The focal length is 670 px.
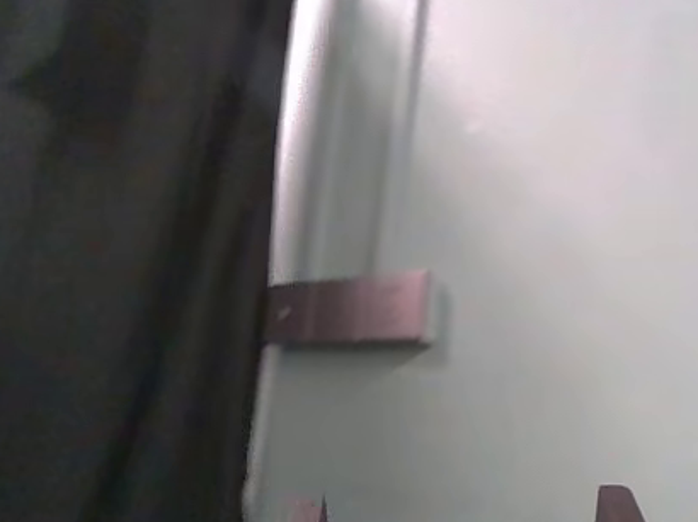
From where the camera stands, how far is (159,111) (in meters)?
0.949

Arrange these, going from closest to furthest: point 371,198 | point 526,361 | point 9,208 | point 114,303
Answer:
1. point 526,361
2. point 9,208
3. point 114,303
4. point 371,198

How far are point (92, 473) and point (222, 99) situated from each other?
54.3 cm

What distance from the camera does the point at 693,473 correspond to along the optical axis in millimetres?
611

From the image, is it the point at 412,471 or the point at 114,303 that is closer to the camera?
the point at 412,471

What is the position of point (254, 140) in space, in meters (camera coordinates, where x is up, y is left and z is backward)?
(0.185, 0.142, -1.043)

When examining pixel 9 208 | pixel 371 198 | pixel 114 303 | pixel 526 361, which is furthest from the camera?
pixel 371 198

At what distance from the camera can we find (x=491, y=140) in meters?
0.850

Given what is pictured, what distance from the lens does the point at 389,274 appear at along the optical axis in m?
0.834

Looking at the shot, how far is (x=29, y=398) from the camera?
2.639 ft

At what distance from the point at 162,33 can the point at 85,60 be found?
0.405 feet

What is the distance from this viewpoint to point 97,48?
2.948 ft

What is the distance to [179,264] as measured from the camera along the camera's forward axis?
0.933 metres

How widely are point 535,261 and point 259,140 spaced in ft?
1.596

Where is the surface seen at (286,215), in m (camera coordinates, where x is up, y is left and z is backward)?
(0.069, 0.091, -1.023)

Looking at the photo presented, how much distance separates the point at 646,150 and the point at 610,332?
21.0 centimetres

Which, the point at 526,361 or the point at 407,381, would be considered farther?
the point at 407,381

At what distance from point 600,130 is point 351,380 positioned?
442 mm

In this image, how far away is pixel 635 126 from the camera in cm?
73.6

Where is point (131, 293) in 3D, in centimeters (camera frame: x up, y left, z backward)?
(-4.2, 27.6, -88.9)

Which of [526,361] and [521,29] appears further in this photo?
[521,29]

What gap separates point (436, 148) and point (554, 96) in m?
0.171

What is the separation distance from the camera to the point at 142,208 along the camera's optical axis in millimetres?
913
